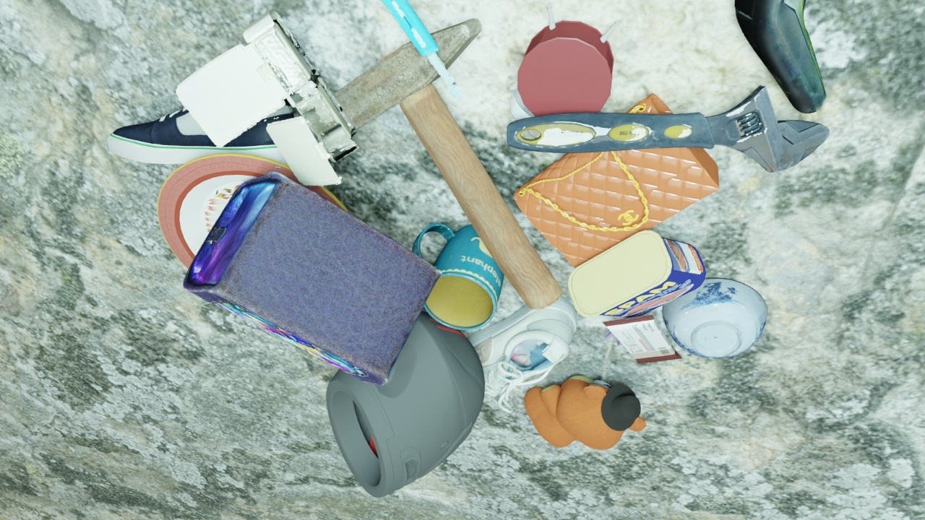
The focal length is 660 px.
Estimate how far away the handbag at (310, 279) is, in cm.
64.7
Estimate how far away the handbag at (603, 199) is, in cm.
66.0
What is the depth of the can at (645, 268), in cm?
70.0
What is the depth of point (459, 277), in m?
0.698
